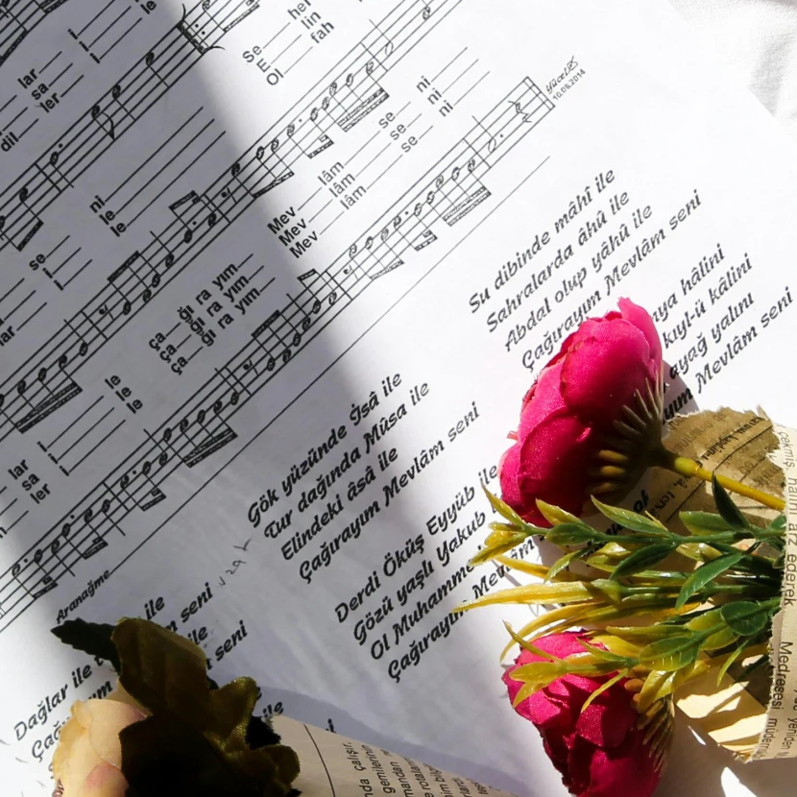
sensor-to-artificial pink flower at (586, 414) distance: 15.2 inches
the spot at (415, 292) depth (from camera): 16.6 inches
measured depth of the spot at (264, 551): 16.3 inches
range the spot at (415, 292) to the artificial pink flower at (586, 414): 2.1 inches
